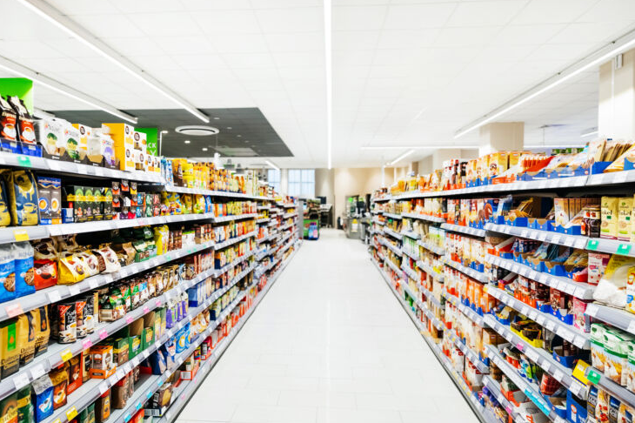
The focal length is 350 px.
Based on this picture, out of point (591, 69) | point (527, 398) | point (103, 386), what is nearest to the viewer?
point (103, 386)

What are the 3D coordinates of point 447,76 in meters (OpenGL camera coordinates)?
(2.19, 2.29, -5.97)

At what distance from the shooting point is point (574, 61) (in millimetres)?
5415

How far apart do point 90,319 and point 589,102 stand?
9391mm

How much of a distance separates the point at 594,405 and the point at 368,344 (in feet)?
9.28

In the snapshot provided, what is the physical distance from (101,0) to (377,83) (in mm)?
4280

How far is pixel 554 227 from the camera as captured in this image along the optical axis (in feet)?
6.73

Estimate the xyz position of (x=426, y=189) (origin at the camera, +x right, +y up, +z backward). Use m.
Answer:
(1.52, 0.31, -4.93)

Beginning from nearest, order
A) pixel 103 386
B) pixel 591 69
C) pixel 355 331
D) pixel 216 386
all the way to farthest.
pixel 103 386
pixel 216 386
pixel 355 331
pixel 591 69

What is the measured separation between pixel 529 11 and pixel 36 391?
5.32 m

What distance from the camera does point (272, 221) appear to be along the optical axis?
8497 millimetres

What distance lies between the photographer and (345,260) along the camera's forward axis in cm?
1086

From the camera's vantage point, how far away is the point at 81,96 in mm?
6975

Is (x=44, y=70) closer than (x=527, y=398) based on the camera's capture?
No

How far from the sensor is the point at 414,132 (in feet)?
34.5

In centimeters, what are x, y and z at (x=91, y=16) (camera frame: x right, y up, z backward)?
(-261, 225, -396)

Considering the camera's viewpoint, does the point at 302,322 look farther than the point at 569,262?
Yes

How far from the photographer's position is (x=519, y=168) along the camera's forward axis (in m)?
2.55

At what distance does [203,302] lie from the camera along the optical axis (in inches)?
137

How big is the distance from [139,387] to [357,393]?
1.84m

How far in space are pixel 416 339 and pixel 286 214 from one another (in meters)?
7.29

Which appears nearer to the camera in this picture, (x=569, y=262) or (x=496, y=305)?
(x=569, y=262)

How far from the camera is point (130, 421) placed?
2229mm
